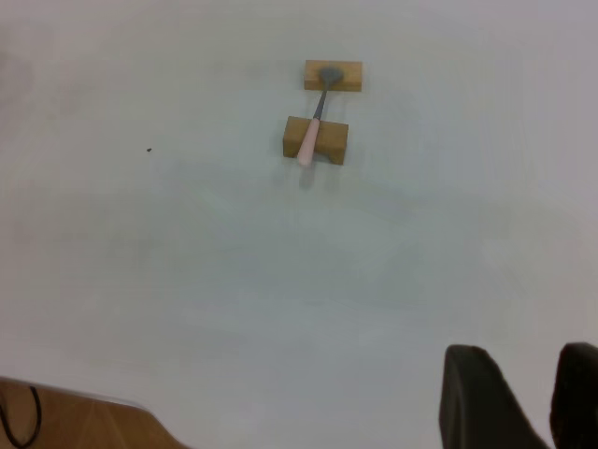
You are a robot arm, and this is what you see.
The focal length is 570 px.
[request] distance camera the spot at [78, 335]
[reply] Approximately 46.5 centimetres.
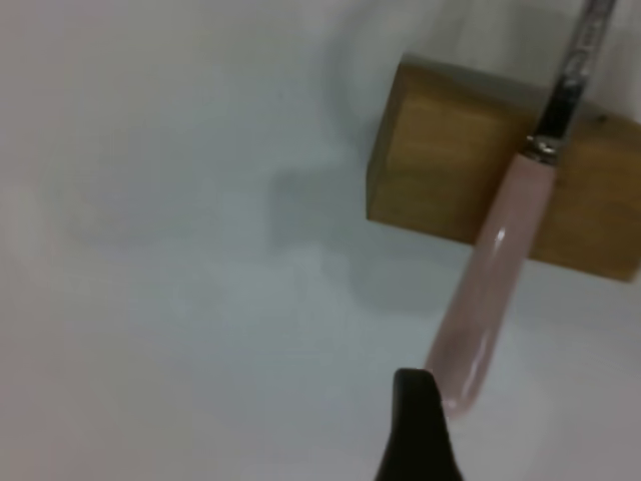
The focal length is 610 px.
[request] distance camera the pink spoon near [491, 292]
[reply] Approximately 13.5 centimetres.
